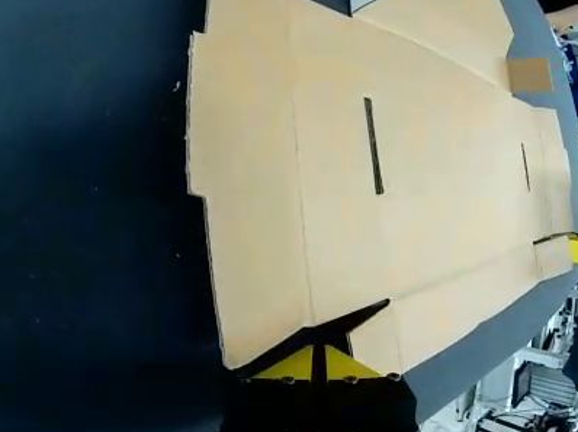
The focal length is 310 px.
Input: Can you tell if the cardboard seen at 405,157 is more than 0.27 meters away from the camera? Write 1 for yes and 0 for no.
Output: 0
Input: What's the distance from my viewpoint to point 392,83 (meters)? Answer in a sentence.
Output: Point 392,83 sits 0.136 meters from the camera.
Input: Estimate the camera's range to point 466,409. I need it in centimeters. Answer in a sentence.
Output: The z-distance from the camera to point 466,409 is 139.5 centimeters.
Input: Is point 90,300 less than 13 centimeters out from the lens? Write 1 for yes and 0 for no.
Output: 1
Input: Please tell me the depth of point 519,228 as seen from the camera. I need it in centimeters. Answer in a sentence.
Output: The estimated depth of point 519,228 from the camera is 19.6 centimeters.
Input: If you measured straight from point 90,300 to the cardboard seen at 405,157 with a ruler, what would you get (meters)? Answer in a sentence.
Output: From point 90,300 to the cardboard seen at 405,157 it is 0.142 meters.
